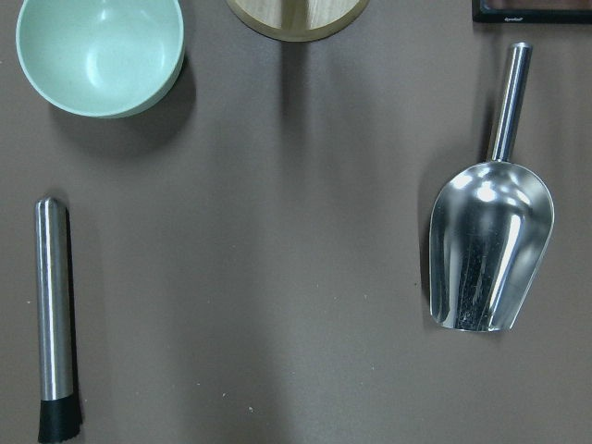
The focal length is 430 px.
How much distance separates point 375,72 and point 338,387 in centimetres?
28.3

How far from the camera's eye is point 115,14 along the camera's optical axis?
0.385 meters

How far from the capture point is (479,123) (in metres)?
0.383

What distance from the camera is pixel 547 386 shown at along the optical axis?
372 millimetres

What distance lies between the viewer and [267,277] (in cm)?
38.2

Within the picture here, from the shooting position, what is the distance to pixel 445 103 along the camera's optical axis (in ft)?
1.261

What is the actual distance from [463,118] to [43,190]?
386 millimetres

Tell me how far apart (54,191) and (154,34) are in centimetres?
16.8

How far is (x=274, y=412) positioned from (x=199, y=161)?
0.233m

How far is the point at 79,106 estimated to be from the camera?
349mm

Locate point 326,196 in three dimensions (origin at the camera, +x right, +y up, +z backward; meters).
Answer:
(0.027, 0.022, -0.383)

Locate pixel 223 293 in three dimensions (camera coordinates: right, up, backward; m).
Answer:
(-0.066, -0.065, -0.382)

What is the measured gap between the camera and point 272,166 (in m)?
0.386

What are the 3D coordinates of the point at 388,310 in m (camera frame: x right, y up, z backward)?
(0.080, -0.079, -0.378)

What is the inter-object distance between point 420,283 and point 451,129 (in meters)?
0.140

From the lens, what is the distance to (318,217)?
0.383 m

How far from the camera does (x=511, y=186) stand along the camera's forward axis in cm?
33.8

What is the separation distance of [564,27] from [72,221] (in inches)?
18.87
